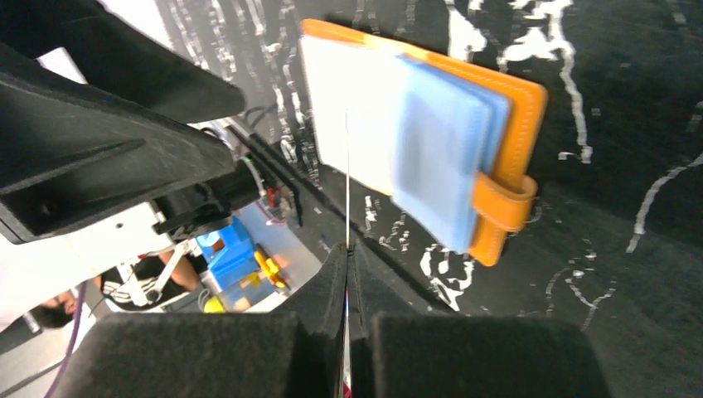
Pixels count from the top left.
From the lens, the holder at (517,109) is about 14.0 cm away.
The surface at (292,264) is at a depth of 64.7 cm.
Of the surface at (530,380) and the surface at (502,212), the more remote from the camera is the surface at (502,212).
The distance between the lens and the surface at (458,25) is 14.9 cm.
The distance from the camera to the surface at (409,241) is 27.1 cm.
